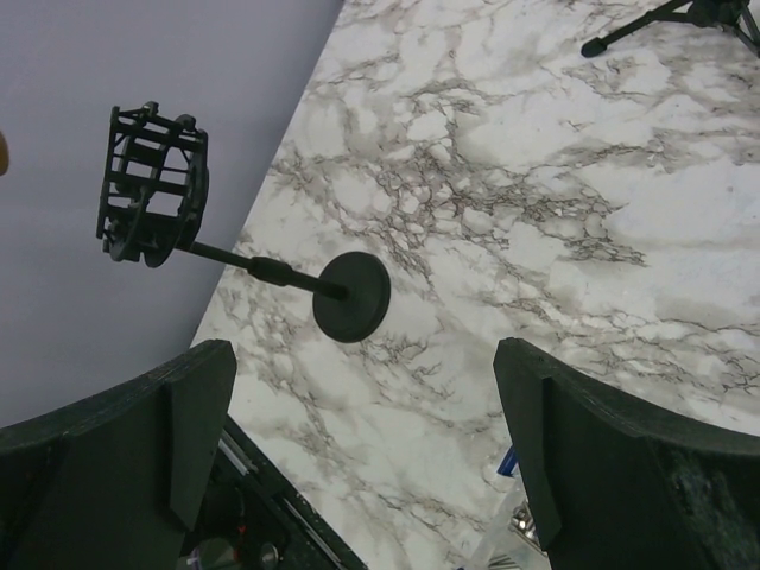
1. Give the distance from the end effector fingertips to the tripod stand seen at 703,18. (Unit: cm)
approx. 38.9 cm
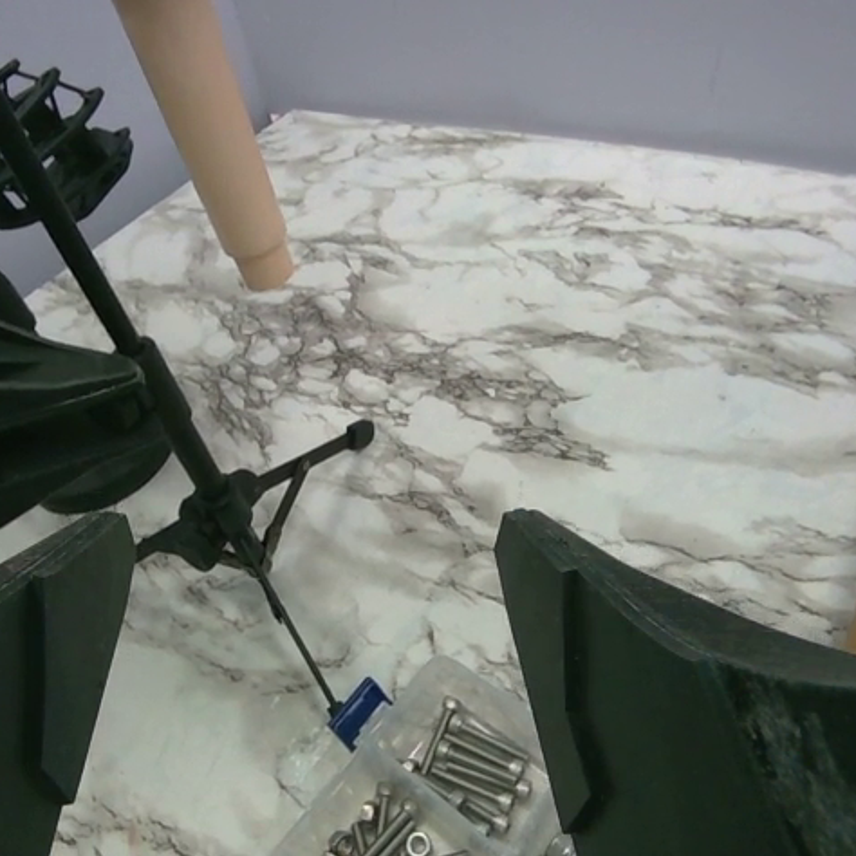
2. Give the distance from the end effector fingertips to the tripod stand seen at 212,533. (Unit: cm)
approx. 20.0 cm
